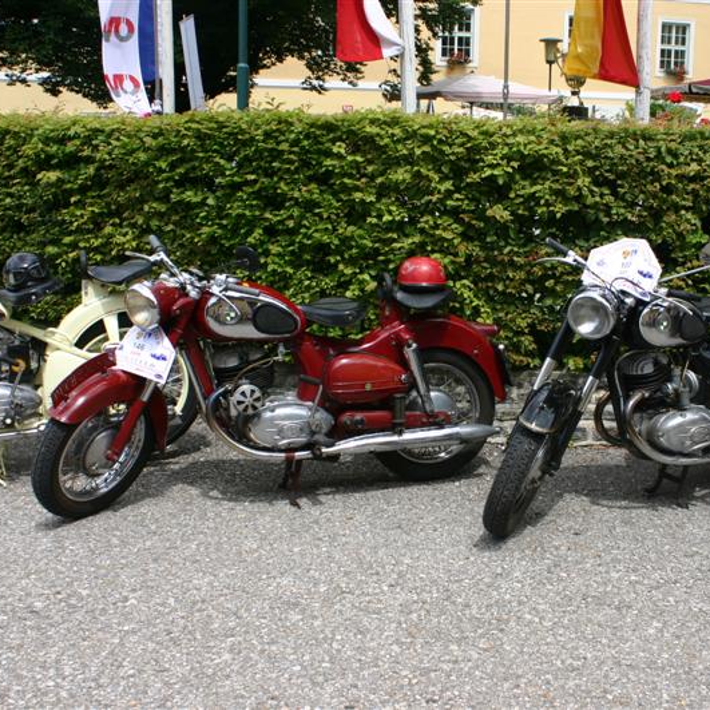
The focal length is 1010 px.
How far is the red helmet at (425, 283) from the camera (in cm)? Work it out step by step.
Edge pixels: (393, 289), (450, 289)
Real size ≈ 28.9 cm
Apparent size = 450 − 393 = 57 px
Distance from the camera = focal length × real size ÷ apparent size = 1010 × 28.9 ÷ 57 = 512.1 cm
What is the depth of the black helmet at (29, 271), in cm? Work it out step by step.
Edge pixels: (2, 272), (49, 272)
Real size ≈ 25.4 cm
Apparent size = 49 − 2 = 47 px
Distance from the camera = focal length × real size ÷ apparent size = 1010 × 25.4 ÷ 47 = 545.8 cm
